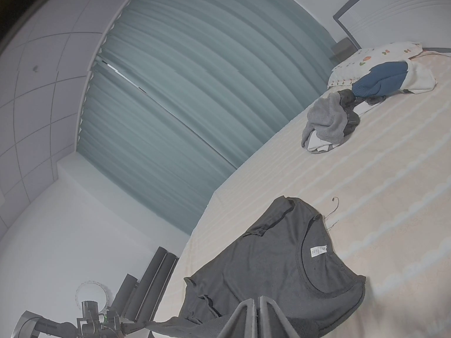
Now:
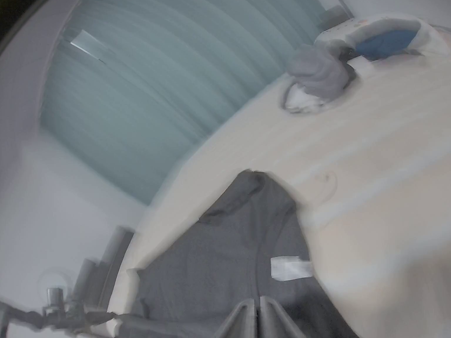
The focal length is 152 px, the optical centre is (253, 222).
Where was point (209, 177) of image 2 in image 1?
[253, 203]
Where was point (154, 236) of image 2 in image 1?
[207, 249]
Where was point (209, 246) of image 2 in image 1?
[264, 246]
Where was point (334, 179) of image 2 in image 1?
[338, 200]
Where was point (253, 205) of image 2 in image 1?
[292, 219]
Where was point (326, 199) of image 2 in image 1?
[334, 211]
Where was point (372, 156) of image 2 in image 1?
[360, 183]
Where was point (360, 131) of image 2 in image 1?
[355, 167]
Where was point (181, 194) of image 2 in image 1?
[229, 217]
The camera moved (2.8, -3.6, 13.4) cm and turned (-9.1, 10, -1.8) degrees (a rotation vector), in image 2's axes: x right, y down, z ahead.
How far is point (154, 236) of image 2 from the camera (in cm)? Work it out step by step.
In image 1: (207, 249)
Lens distortion: too large to triangulate
Depth by eye ≈ 45.8 cm
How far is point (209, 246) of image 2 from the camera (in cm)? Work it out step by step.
In image 1: (264, 246)
Lens distortion: small
With the camera's turn undone = (264, 246) rotated by (9.1, -10, 1.8) degrees = (237, 222)
Parallax in x = 237 - 209 = 28 px
Pixels from centre = 237 - 253 = -16 px
Depth = (focal length · move right - pixels from centre · move ahead) / parallax = (152 · 2.8 - (-16) · 13.4) / 28 = (425.6 - (-214.4)) / 28 = 640 / 28 = 22.9 cm
